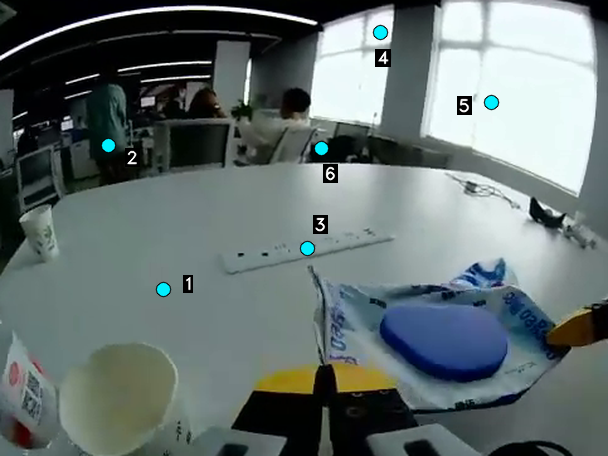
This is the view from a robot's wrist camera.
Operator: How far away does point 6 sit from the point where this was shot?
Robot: about 2.64m
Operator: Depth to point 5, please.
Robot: about 1.75m
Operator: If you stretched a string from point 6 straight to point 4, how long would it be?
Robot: about 1.94m
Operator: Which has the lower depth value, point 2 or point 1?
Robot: point 1
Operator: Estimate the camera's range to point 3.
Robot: about 0.39m
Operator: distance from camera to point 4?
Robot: about 2.70m
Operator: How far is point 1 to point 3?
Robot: about 0.21m
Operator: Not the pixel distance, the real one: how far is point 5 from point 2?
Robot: about 3.38m
